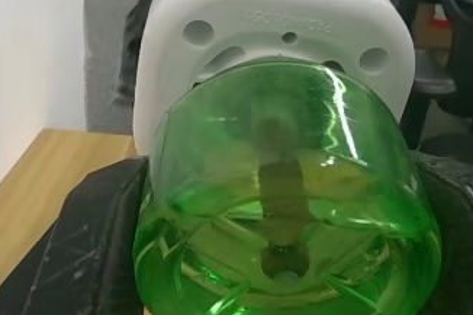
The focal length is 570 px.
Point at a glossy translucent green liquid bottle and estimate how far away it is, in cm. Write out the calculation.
Position in the image: (288, 247)
Edge pixels: (141, 211), (430, 211)
Span in pixels = 430 − 141 = 289 px
True span ≈ 3.9 cm
Depth = focal length × true span / span in pixels = 570 × 3.9 / 289 = 7.7 cm
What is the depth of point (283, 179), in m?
0.07
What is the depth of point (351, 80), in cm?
9.2
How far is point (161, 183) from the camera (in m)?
0.08
